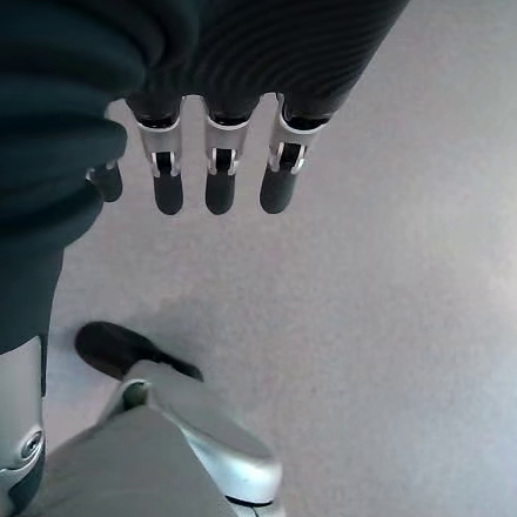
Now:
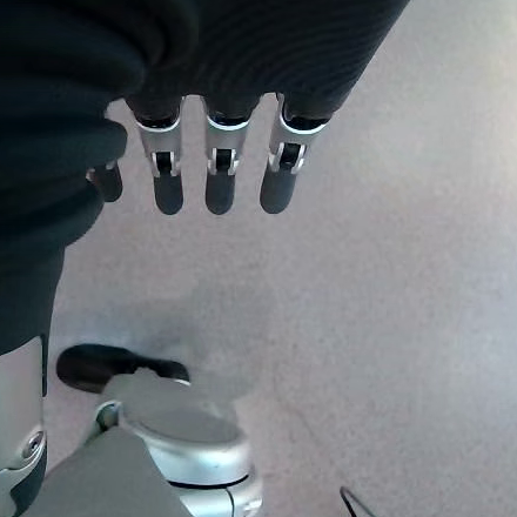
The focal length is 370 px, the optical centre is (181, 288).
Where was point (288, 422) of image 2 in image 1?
[285, 463]
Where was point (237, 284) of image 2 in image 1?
[276, 312]
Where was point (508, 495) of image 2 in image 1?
out of view
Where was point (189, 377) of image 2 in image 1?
[202, 388]
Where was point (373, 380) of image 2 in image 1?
[378, 447]
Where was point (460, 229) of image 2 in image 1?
[501, 328]
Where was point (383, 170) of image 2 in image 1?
[446, 249]
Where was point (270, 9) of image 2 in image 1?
on the gripper
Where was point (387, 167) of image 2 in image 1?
[451, 247]
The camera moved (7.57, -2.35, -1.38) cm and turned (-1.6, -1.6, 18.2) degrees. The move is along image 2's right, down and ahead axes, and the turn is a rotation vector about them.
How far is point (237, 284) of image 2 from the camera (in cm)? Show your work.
In image 1: (276, 312)
Lens distortion: small
With the camera's turn undone = (276, 312) rotated by (1.6, 1.6, -18.2) degrees = (288, 269)
Disparity in x = 288 - 237 = 51 px
Pixels from centre = 288 - 181 = 107 px
Depth = (focal length × move right - pixels from centre × move ahead) / disparity = (370 × 7.57 - 107 × (-1.38)) / 51 = (2800.9 - (-147.66)) / 51 = 2948.56 / 51 = 57.8 cm
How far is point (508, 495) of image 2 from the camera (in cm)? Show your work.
In image 1: out of view, so can't triangulate
Depth by eye ≈ 54.9 cm
